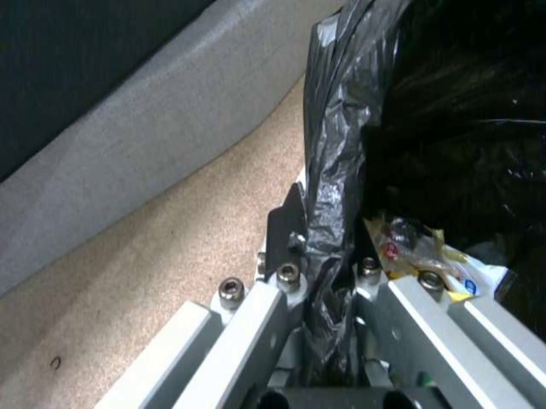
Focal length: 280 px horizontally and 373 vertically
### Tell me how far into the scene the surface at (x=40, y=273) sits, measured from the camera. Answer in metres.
0.502

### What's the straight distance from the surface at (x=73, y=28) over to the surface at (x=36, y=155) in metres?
0.130

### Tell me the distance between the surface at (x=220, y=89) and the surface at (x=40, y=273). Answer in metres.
0.411

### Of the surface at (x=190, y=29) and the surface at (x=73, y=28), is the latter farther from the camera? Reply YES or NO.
NO.

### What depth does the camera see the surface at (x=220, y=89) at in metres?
0.438

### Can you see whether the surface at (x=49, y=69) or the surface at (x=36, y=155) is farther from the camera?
surface at (x=36, y=155)

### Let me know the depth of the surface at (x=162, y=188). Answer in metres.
0.512

